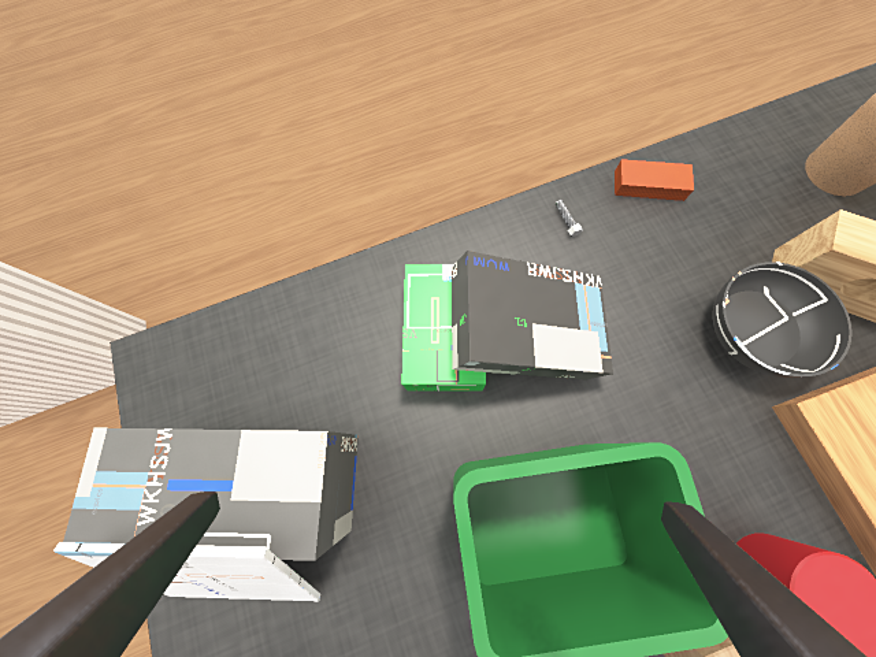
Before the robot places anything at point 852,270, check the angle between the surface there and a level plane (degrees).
90 degrees
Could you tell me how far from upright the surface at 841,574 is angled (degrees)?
90 degrees
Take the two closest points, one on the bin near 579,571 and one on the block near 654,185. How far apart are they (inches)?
7.8 in
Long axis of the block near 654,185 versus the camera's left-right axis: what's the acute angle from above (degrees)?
7 degrees
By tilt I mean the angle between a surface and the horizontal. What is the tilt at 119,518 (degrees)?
0 degrees
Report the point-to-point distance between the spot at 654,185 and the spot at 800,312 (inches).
5.3 in
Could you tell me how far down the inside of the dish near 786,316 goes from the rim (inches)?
0.9 in
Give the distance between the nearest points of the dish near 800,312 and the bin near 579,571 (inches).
4.1 in
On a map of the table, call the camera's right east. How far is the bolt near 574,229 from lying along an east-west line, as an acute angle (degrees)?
68 degrees
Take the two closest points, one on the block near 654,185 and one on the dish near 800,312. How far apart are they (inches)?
2.9 in
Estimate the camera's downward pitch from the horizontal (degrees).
73 degrees
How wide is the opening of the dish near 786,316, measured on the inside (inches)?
3.0 in
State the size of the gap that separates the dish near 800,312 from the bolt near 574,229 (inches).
4.0 in
